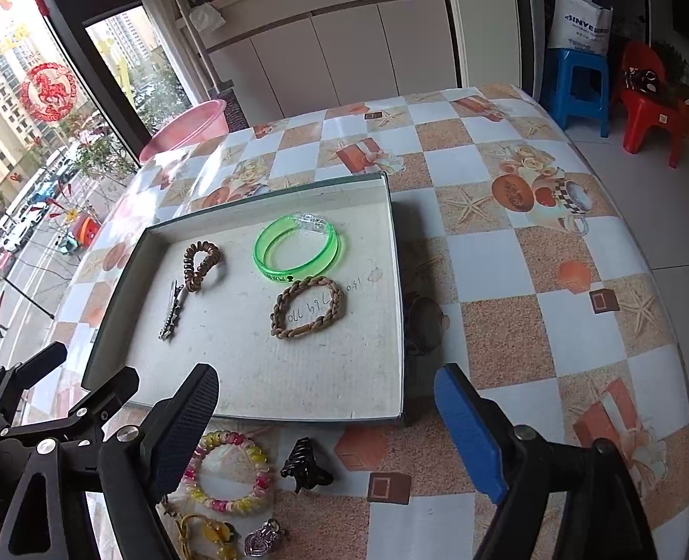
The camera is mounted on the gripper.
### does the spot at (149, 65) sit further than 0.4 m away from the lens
Yep.

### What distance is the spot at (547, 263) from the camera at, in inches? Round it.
9 in.

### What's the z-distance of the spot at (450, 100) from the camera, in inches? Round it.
16 in.

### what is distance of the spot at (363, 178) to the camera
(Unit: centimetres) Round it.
28 cm.

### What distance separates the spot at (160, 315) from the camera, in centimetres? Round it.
28 cm.

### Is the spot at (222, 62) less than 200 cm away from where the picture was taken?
Yep.

